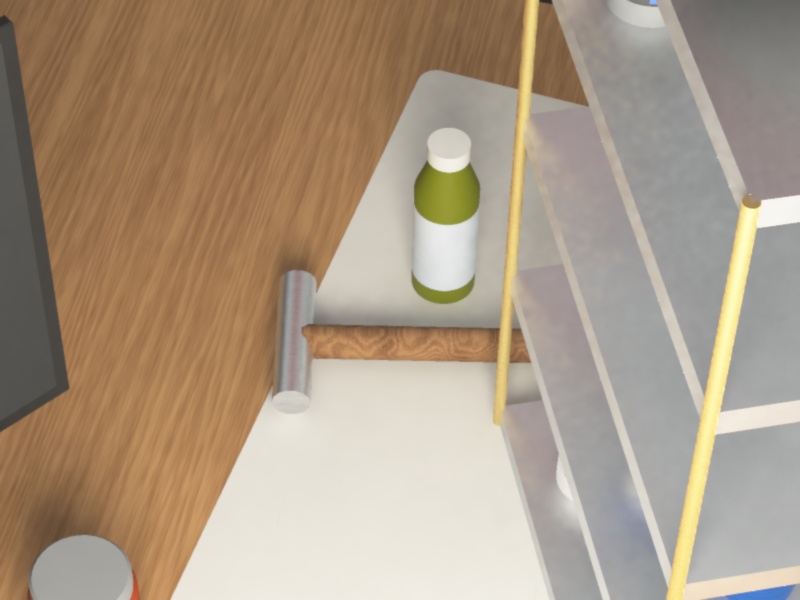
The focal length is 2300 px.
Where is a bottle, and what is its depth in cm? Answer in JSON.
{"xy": [445, 220], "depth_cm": 160.5}
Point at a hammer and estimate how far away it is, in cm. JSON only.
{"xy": [362, 343], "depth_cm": 162.0}
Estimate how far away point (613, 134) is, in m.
1.166
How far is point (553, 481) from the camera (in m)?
1.553
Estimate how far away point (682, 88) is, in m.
1.188
